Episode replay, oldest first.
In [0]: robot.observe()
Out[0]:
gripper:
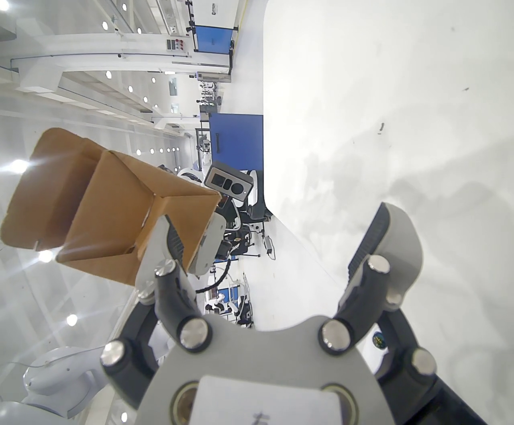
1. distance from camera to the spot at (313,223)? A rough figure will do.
0.35 m.
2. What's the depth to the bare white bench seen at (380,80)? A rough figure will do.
0.19 m.
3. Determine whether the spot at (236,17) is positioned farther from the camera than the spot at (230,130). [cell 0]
Yes.
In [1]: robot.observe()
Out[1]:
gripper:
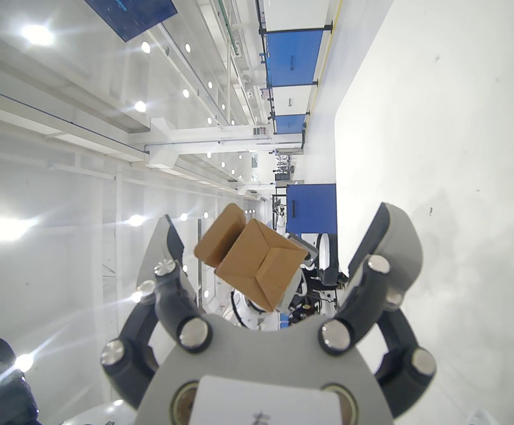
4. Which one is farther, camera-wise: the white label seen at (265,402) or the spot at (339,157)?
The spot at (339,157).
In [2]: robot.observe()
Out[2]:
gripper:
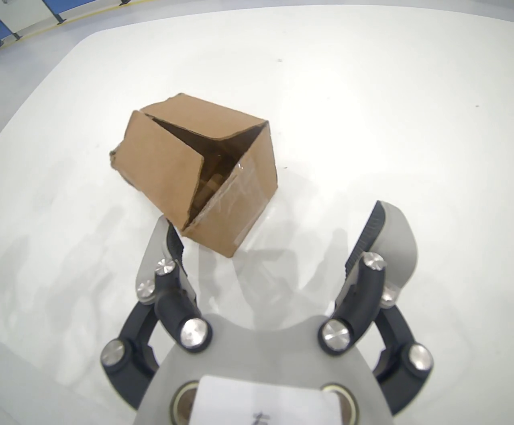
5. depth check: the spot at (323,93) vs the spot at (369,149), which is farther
The spot at (323,93).
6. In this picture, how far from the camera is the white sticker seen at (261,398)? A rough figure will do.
0.05 m.
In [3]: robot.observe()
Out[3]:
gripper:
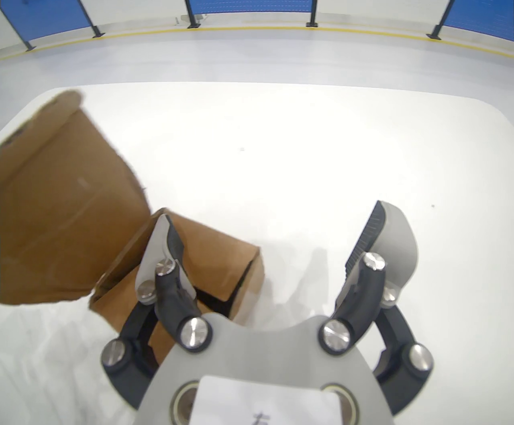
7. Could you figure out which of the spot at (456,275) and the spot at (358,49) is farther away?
The spot at (358,49).
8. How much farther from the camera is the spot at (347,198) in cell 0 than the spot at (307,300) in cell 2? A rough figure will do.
0.11 m.
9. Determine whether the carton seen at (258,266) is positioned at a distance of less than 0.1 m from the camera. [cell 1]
No.
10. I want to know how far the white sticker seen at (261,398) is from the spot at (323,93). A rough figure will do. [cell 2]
0.27 m.
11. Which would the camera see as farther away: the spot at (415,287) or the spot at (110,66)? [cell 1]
The spot at (110,66).
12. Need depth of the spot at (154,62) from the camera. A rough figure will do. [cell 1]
4.10 m.
